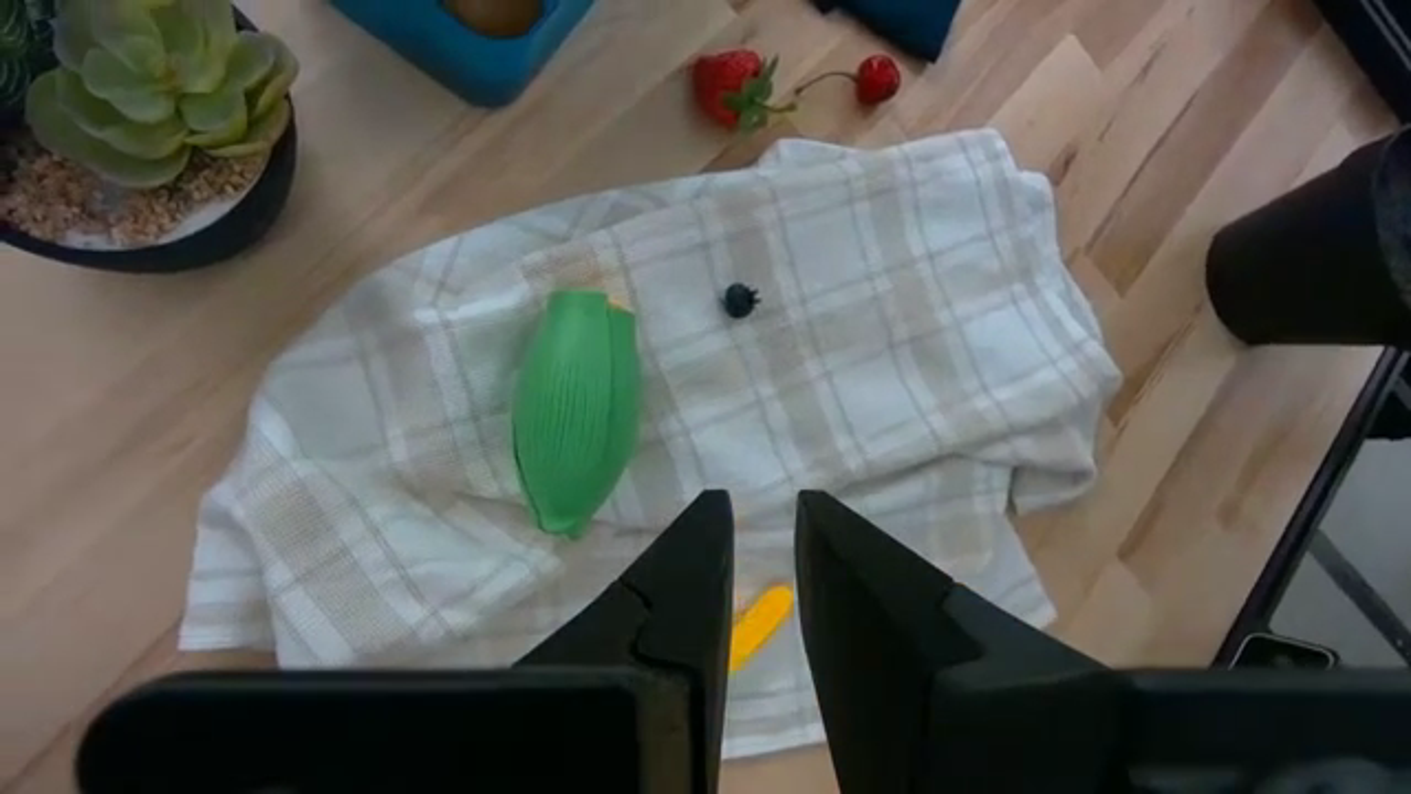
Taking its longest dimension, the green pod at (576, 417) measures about nine centimetres.
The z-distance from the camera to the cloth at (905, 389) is thirty-five centimetres.
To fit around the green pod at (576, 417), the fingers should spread five centimetres.
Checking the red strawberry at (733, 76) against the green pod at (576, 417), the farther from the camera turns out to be the red strawberry.
